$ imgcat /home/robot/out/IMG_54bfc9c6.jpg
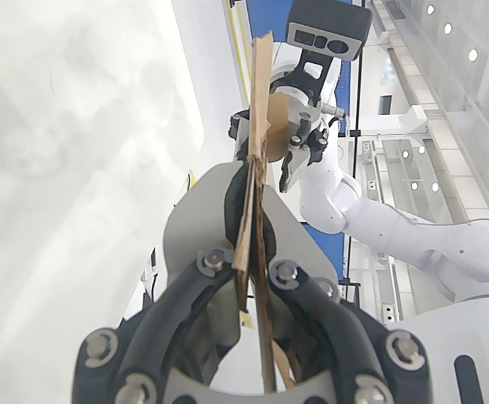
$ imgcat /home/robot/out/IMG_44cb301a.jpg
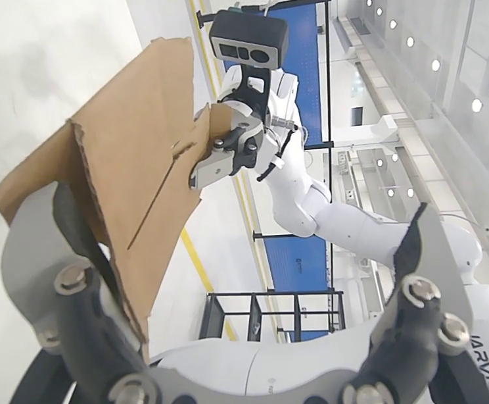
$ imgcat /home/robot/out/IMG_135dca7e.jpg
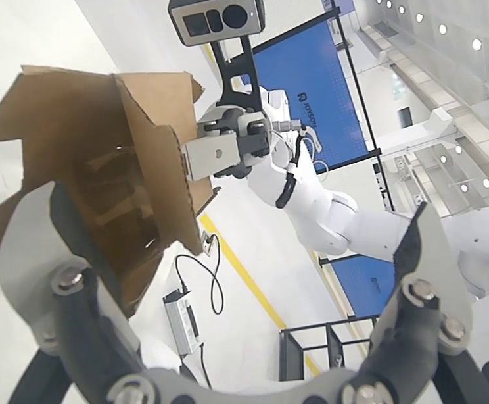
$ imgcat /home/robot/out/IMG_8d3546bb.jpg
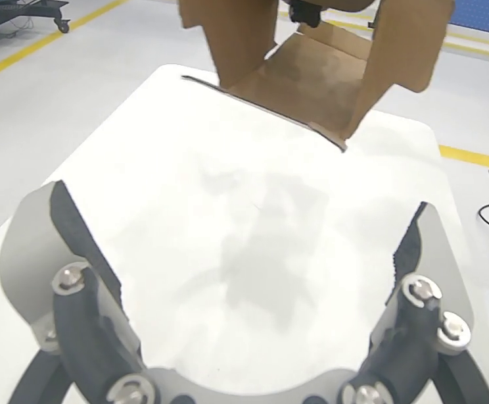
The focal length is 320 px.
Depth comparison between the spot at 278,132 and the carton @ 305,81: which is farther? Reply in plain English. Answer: Looks like the spot at 278,132.
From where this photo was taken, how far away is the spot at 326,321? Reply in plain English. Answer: The camera is 34 cm from the spot at 326,321.
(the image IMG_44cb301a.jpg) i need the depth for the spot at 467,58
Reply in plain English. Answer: Close to 461 cm.
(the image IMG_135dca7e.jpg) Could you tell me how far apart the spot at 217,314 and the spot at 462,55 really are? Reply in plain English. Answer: Straight line: 622 cm.
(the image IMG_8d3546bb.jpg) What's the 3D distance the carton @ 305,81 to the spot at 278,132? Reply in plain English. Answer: Roughly 34 cm in a straight line.
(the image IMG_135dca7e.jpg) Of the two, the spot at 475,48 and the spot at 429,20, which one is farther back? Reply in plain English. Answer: The spot at 429,20 is further.
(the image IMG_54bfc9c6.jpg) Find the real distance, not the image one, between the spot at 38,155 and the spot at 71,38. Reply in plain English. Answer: ~14 cm
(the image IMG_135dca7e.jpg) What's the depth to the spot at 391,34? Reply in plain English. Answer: About 639 cm from the camera.
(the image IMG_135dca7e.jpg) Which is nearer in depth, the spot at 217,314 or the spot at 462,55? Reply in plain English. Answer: The spot at 217,314, it seems.
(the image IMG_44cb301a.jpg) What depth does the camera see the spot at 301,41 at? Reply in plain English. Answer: Depth: 278 cm.
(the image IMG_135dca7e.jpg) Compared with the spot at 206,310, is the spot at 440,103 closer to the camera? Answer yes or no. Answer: no
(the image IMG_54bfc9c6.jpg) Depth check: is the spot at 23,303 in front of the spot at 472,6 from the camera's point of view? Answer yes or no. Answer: yes
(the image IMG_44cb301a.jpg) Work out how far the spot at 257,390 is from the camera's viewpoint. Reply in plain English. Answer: I'd say 47 cm.
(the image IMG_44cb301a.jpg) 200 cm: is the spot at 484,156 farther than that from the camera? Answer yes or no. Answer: yes
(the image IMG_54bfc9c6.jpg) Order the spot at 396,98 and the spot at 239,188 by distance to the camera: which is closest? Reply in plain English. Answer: the spot at 239,188
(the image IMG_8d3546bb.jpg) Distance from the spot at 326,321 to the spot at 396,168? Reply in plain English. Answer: 31 cm
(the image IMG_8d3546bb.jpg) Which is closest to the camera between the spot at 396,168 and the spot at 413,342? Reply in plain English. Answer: Pretty sure it's the spot at 413,342.
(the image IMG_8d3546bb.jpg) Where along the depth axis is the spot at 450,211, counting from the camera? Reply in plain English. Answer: Estimated at 47 cm.
